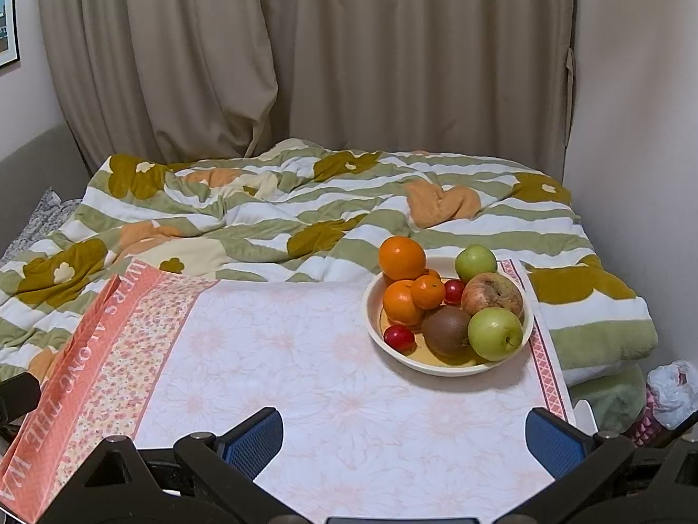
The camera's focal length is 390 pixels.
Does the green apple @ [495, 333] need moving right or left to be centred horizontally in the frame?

left

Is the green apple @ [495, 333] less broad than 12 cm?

yes

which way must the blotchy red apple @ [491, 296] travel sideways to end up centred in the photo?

left

